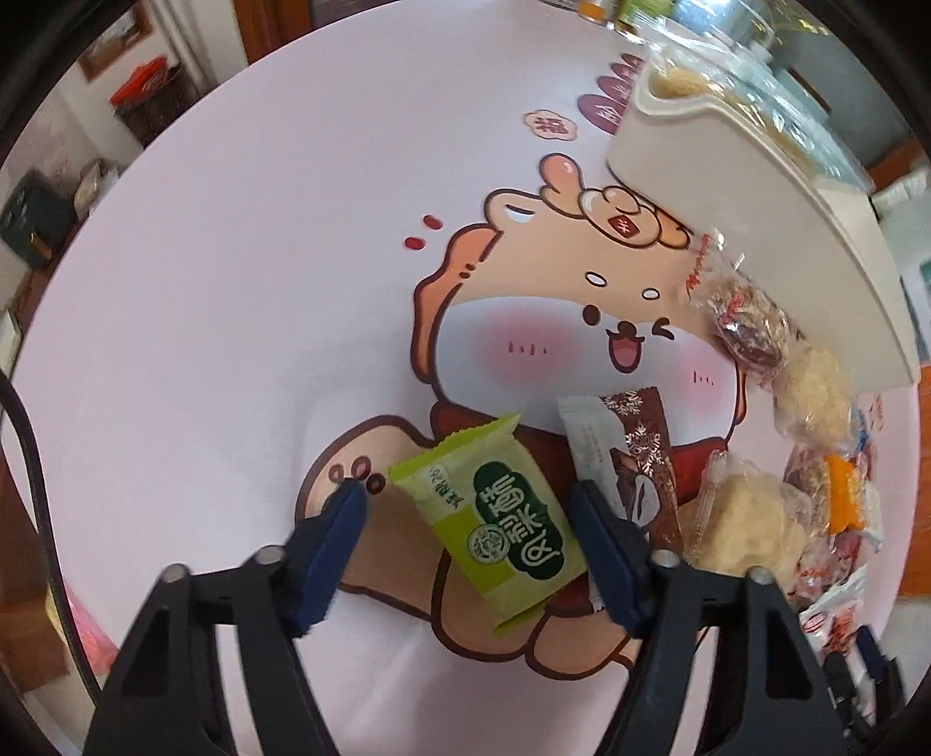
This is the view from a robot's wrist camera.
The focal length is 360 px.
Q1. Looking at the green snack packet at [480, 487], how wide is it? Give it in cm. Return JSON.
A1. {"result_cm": 3.9}

